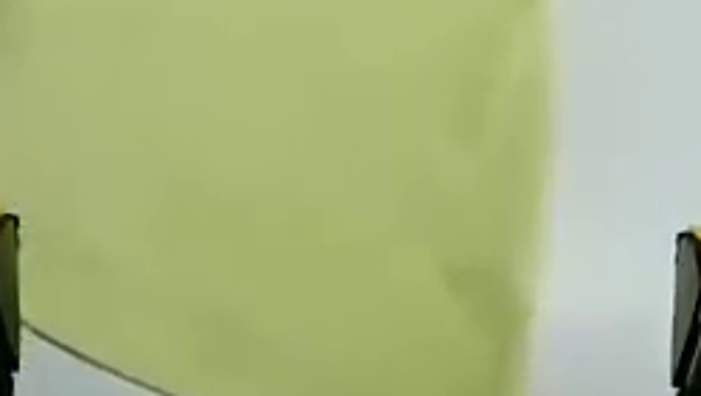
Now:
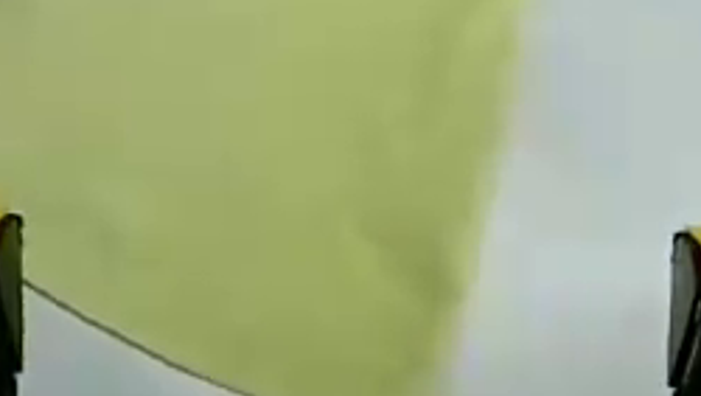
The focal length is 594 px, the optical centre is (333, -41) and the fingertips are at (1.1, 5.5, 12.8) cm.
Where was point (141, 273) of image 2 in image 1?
[151, 311]
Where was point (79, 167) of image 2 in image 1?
[79, 201]
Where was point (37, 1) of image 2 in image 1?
[29, 33]
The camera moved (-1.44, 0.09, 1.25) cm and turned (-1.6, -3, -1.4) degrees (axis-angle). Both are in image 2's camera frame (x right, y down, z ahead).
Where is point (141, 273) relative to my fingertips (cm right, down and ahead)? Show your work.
Same point in image 1: (151, 311)
Lens distortion: too large to triangulate
Estimated depth ≈ 15.9 cm
Right of the camera ≈ -6.0 cm
Down from the camera ≈ 9.8 cm
From the fingertips = (right, down, depth) − fingertips = (-6.0, 9.8, 15.9) − (1.1, 5.5, 12.8) = (-7.1, 4.3, 3.1) cm
If I closed now, would that point be between the fingertips? no
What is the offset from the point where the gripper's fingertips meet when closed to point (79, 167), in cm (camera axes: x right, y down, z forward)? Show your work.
Same point in image 1: (79, 201)
Lens distortion: too large to triangulate
Estimated depth ≈ 19.7 cm
Right of the camera ≈ -9.4 cm
Down from the camera ≈ 7.7 cm
From the fingertips = (right, down, depth) − fingertips = (-9.4, 7.7, 19.7) − (1.1, 5.5, 12.8) = (-10.5, 2.2, 6.9) cm
If I closed now, would that point be between the fingertips? no
